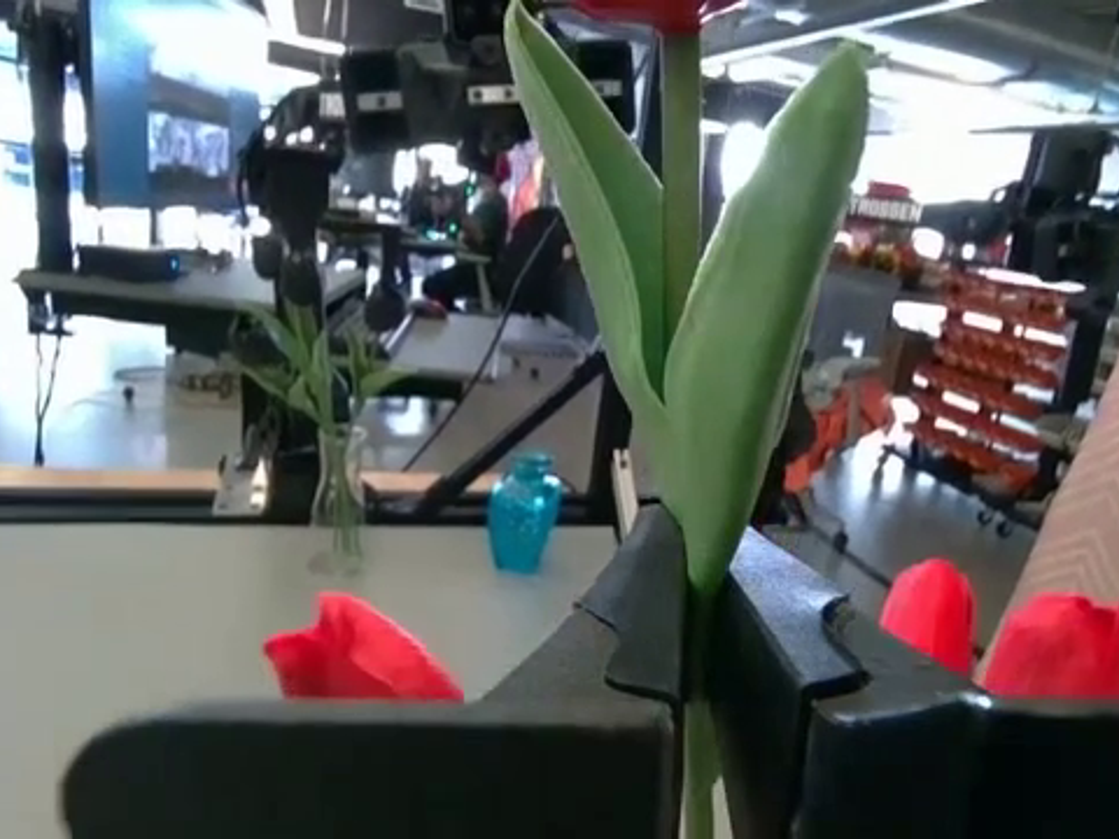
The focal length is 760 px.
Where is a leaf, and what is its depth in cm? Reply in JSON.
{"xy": [749, 306], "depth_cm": 8.7}
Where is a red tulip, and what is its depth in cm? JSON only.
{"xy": [1071, 644], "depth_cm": 15.3}
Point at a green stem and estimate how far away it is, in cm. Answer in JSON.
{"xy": [677, 45], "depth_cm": 9.8}
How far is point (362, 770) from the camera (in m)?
0.04
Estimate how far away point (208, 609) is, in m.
0.65
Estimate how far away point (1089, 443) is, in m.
2.04
